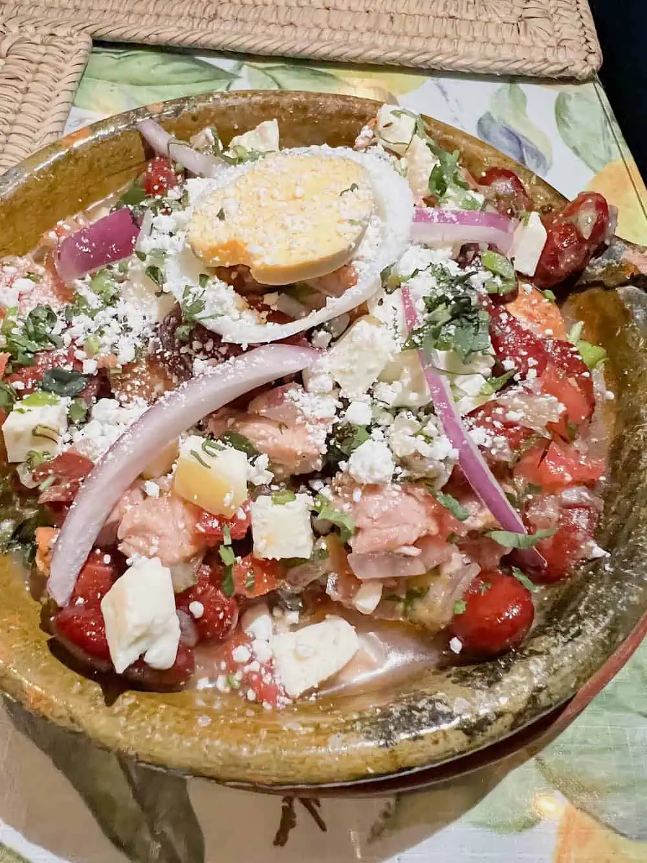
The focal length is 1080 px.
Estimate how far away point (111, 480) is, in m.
0.199
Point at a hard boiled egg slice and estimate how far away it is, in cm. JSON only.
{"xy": [286, 218], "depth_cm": 20.9}
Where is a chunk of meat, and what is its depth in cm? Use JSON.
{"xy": [278, 432], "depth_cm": 20.6}
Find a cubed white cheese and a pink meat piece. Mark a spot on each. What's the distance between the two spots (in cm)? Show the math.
Cubed white cheese: pixel (142, 616), depth ≈ 18.6 cm
Pink meat piece: pixel (162, 530), depth ≈ 19.8 cm
Difference across the image ≈ 1.4 cm
Depth difference = 19.8 − 18.6 = 1.2 cm
Total distance = √(difference across the image² + depth difference²) = √(1.4² + 1.2²) = 1.8 cm
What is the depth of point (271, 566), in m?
0.203
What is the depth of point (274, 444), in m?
0.204
